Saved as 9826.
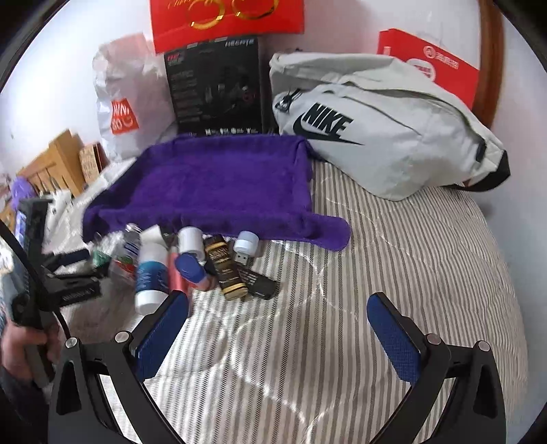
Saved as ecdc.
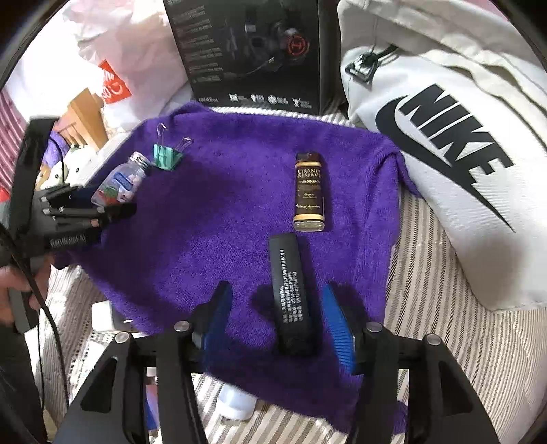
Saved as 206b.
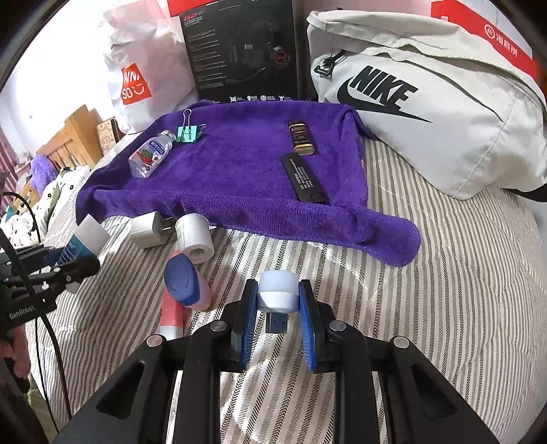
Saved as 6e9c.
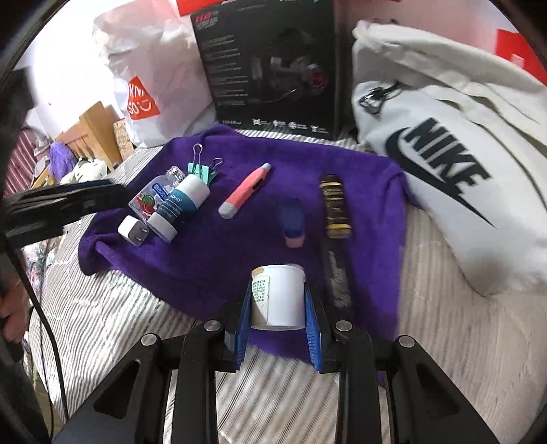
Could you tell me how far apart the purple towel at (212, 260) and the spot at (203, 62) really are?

Close to 30.4 cm.

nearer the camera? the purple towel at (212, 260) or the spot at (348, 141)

That would be the purple towel at (212, 260).

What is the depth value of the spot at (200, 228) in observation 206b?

It's about 15.7 cm away.

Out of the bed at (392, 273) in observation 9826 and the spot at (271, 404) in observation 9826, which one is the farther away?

the bed at (392, 273) in observation 9826

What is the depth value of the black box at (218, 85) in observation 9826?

Roughly 34.1 cm from the viewpoint.

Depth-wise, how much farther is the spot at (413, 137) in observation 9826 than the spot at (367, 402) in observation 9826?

I'd say 7.6 cm.

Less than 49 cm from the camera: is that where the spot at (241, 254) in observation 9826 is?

Yes.

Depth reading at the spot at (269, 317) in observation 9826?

Somewhere near 18.2 cm.

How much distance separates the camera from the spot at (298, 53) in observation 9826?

Estimated at 28.4 cm.

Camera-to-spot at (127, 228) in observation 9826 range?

Estimated at 22.5 cm.

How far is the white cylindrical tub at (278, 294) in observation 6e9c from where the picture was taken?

Looks like 9.9 cm.

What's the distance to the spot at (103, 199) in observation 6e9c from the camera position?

It's about 10.8 cm away.

